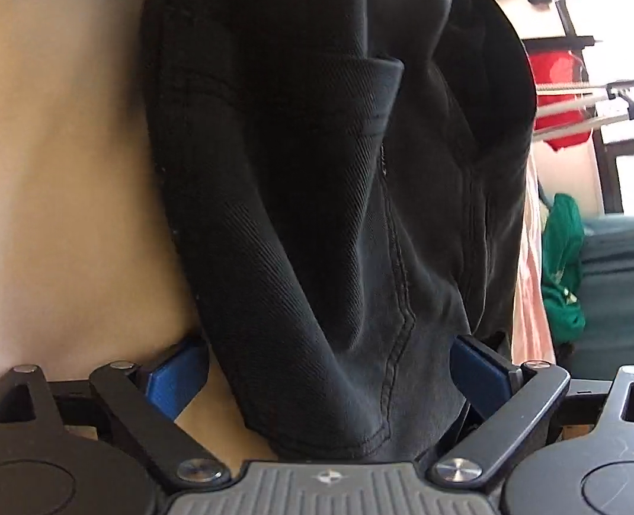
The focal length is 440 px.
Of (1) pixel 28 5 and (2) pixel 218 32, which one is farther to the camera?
(2) pixel 218 32

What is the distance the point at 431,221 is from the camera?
0.854 ft

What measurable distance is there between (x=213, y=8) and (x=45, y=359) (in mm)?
118

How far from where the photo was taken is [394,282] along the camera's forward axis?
0.23 meters

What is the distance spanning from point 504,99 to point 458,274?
0.12m

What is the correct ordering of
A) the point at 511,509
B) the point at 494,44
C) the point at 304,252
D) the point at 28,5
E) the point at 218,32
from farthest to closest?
the point at 494,44
the point at 304,252
the point at 218,32
the point at 28,5
the point at 511,509

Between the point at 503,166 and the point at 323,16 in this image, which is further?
the point at 503,166

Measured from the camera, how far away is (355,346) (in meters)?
0.20

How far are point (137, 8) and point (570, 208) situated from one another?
1830mm

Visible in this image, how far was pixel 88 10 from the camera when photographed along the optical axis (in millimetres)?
110

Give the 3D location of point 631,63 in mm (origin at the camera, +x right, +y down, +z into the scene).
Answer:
(1437, -871, 1502)

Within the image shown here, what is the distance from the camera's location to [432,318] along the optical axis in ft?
0.85

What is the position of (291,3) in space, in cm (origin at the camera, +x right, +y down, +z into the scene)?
(-0.9, -8.3, 12.8)

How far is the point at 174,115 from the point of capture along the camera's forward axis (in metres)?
0.13

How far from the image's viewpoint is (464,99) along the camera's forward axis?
0.858 ft

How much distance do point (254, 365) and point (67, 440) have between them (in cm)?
8.5

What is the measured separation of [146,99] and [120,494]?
0.12m

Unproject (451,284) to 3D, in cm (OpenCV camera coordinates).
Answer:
(8.9, 1.9, 28.3)

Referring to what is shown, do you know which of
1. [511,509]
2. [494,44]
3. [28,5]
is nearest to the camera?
[511,509]

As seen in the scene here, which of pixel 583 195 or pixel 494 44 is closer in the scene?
pixel 494 44

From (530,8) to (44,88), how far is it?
200.1cm

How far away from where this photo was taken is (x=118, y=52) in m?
0.12

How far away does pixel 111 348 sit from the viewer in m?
0.13
